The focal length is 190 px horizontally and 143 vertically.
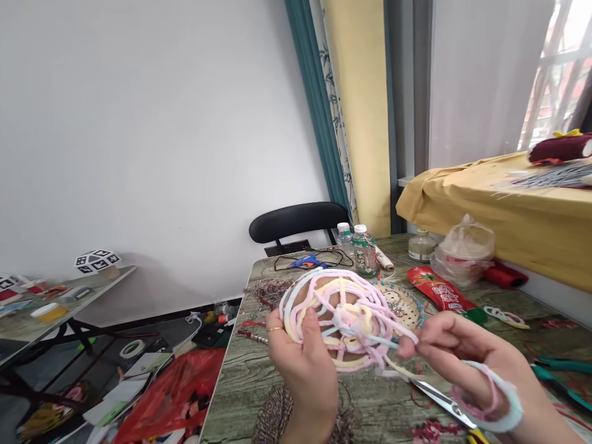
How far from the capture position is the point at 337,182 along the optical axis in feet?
2.736

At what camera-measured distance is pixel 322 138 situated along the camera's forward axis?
776 mm

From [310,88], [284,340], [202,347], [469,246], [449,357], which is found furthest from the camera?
[202,347]

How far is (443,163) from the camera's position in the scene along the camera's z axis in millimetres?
587

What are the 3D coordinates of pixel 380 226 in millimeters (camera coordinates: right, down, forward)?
(355, 26, 815)

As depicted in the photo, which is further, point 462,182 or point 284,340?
point 462,182

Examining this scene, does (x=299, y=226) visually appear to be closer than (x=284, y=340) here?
No

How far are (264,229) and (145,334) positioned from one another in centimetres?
130.0

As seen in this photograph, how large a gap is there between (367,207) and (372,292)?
56.1 centimetres

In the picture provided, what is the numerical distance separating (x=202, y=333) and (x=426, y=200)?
1.421 m

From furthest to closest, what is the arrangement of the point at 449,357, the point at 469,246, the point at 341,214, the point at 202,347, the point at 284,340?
the point at 202,347, the point at 341,214, the point at 469,246, the point at 284,340, the point at 449,357

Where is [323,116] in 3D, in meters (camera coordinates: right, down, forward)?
(0.099, -0.504, 0.695)

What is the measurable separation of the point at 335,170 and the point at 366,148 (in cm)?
19.7

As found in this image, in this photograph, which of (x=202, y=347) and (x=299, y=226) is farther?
(x=202, y=347)

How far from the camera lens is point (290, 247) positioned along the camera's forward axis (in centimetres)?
112.7

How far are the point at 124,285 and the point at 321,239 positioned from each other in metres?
1.239

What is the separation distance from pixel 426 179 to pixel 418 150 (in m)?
0.134

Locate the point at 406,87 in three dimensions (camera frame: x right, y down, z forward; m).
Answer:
(0.312, -0.506, 0.546)

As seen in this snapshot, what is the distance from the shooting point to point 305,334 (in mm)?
203

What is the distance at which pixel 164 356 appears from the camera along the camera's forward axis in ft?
3.669

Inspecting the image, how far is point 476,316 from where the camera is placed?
0.402 m

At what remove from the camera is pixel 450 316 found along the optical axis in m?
0.170

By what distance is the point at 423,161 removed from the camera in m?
0.594
